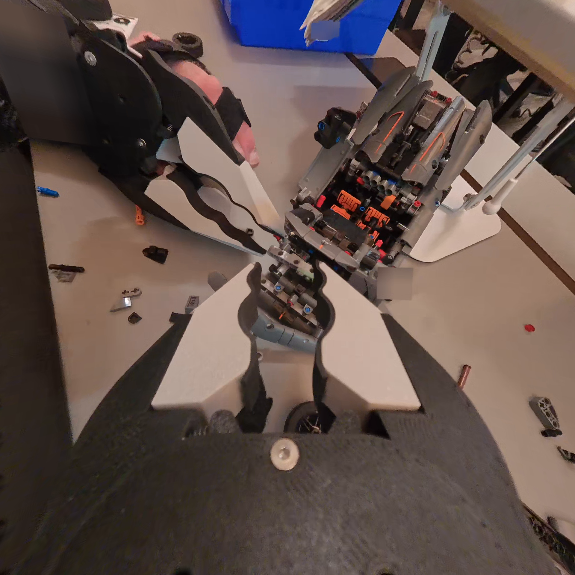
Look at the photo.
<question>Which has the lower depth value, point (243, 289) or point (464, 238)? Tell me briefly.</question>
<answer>Point (243, 289), I think.</answer>
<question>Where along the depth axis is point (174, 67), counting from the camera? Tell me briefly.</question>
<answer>Roughly 6.4 in from the viewpoint.</answer>
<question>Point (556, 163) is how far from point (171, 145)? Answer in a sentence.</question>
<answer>That's roughly 50.9 in.</answer>
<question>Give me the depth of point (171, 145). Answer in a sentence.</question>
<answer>Point (171, 145) sits about 7.0 in away.</answer>
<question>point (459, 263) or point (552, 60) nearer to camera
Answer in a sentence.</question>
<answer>Point (552, 60) is closer.</answer>
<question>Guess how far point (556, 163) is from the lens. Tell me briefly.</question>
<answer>Depth: 33.9 in.</answer>
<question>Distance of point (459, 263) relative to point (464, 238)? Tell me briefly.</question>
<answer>About 1.5 in.</answer>
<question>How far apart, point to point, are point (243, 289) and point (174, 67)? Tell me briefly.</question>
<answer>~6.6 in</answer>
